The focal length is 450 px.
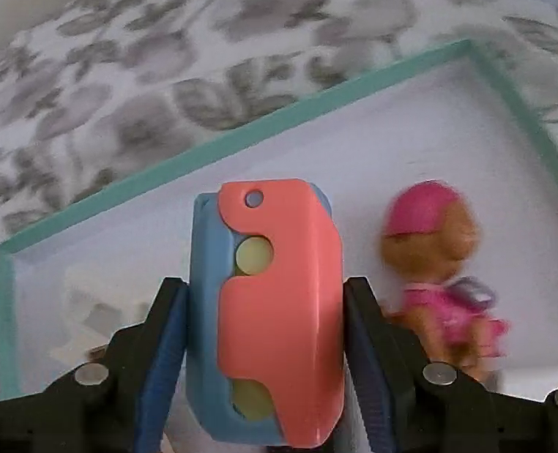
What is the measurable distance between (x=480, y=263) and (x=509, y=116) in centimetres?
7.2

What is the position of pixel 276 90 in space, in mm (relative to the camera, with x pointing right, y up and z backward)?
(-1, 76, -244)

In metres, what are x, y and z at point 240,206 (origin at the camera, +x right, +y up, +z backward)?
(-0.010, 0.005, -0.116)

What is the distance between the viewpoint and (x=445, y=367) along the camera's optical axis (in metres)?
0.08

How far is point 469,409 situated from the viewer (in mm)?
70

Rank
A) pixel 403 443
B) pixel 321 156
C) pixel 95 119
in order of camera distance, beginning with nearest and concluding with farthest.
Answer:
pixel 403 443, pixel 321 156, pixel 95 119

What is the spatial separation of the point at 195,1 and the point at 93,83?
99 millimetres

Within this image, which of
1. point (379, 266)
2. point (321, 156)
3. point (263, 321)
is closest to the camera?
point (263, 321)

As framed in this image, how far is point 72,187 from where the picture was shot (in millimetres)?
268

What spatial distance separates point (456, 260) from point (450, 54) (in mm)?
107

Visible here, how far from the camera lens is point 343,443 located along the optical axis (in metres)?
0.14

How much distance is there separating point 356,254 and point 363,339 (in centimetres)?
10.8

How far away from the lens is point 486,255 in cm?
18.5

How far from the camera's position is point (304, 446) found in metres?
0.10

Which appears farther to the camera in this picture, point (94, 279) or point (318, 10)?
point (318, 10)

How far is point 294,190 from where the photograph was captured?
0.372 ft

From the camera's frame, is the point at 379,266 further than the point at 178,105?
No

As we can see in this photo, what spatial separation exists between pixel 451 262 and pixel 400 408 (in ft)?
0.32

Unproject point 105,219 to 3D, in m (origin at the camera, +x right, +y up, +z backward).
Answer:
(-0.094, 0.003, -0.235)

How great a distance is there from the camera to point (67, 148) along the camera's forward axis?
0.27 m

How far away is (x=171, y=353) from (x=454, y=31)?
233 millimetres

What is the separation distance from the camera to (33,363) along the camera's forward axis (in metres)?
0.22
